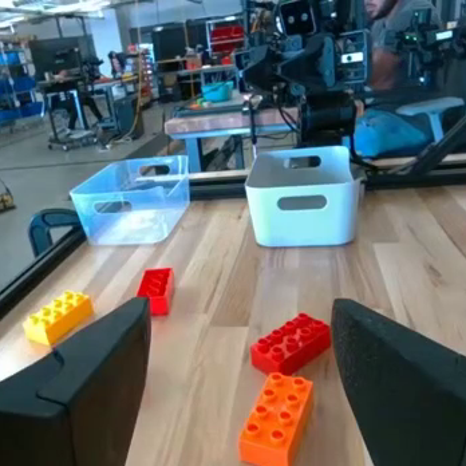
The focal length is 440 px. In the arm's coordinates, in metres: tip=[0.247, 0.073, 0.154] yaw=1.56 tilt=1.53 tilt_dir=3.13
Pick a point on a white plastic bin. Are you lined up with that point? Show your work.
White plastic bin: at (303, 188)
Where the gripper would land, going straight down: below the image
Gap right in the image ≈ 0.088 m
Gap up in the image ≈ 0.397 m
Image right, in the arm's axes = (cos(yaw), sin(yaw)) = (cos(1.56), sin(1.56)) = (0.011, 1.000)
Image up, in the arm's axes = (-sin(yaw), cos(yaw)) = (-1.000, 0.011)
Move = gap right × image right + gap up × image up = 0.088 × (0.011, 1.000) + 0.397 × (-1.000, 0.011) = (-0.396, 0.092) m
New position = tip + move = (0.247, 0.073) + (-0.396, 0.092) = (-0.149, 0.165) m
Distance to move = √((-0.396)² + 0.092²) = 0.407 m
Lined up (within 0.02 m)? 0.407 ≥ 0.02, so no
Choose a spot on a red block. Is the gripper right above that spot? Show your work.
Red block: at (296, 342)
Where the gripper would land, going straight down: below the image
Gap right in the image ≈ 0.038 m
Gap up in the image ≈ 0.188 m
Image right, in the arm's axes = (cos(yaw), sin(yaw)) = (cos(1.56), sin(1.56)) = (0.011, 1.000)
Image up, in the arm's axes = (-sin(yaw), cos(yaw)) = (-1.000, 0.011)
Move = gap right × image right + gap up × image up = 0.038 × (0.011, 1.000) + 0.188 × (-1.000, 0.011) = (-0.188, 0.040) m
New position = tip + move = (0.247, 0.073) + (-0.188, 0.040) = (0.059, 0.113) m
Distance to move = √((-0.188)² + 0.040²) = 0.192 m
Lined up (within 0.02 m)? 0.192 ≥ 0.02, so no
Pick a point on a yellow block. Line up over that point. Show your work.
Yellow block: at (62, 315)
Where the gripper would land, going straight down: below the image
Gap right in the image ≈ -0.178 m
Gap up in the image ≈ 0.275 m
Image right, in the arm's axes = (cos(yaw), sin(yaw)) = (cos(1.56), sin(1.56)) = (0.011, 1.000)
Image up, in the arm's axes = (-sin(yaw), cos(yaw)) = (-1.000, 0.011)
Move = gap right × image right + gap up × image up = -0.178 × (0.011, 1.000) + 0.275 × (-1.000, 0.011) = (-0.277, -0.175) m
New position = tip + move = (0.247, 0.073) + (-0.277, -0.175) = (-0.030, -0.102) m
Distance to move = √((-0.277)² + (-0.175)²) = 0.328 m
Already lined up (within 0.02 m)? 0.328 ≥ 0.02, so no
